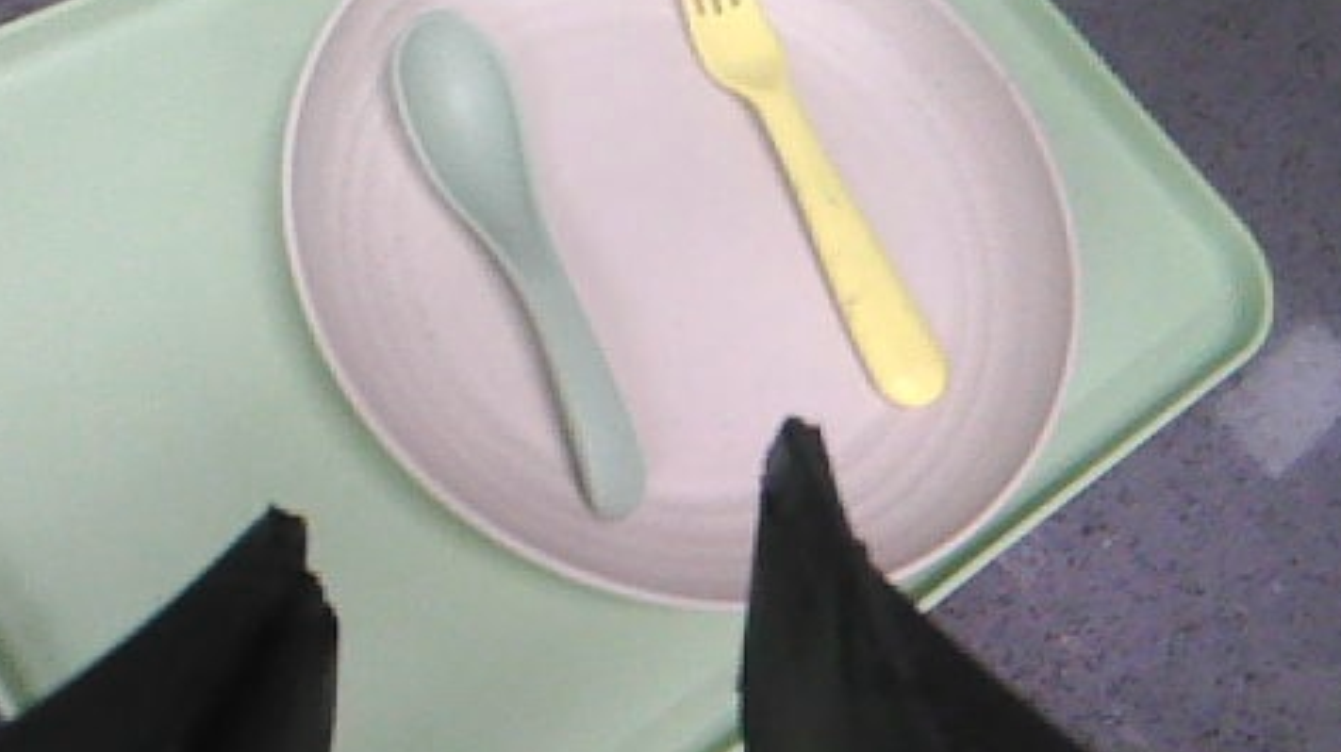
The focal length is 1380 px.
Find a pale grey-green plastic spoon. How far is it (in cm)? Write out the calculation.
Location: (451, 86)
Edges: (424, 14), (605, 517)
Size in pixels = √((605 - 424)² + (517 - 14)²) = 535 px
Physical size ≈ 14.9 cm
Distance = focal length · physical size / size in pixels = 1380 · 14.9 / 535 = 38.4 cm
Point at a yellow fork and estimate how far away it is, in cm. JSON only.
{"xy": [728, 26], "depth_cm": 43.0}
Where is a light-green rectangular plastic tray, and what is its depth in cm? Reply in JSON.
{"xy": [12, 255], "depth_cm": 35.7}
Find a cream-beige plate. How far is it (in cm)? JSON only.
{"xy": [654, 168], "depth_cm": 41.2}
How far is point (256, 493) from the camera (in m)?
0.348
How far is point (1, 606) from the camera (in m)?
0.325
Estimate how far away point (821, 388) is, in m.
0.396
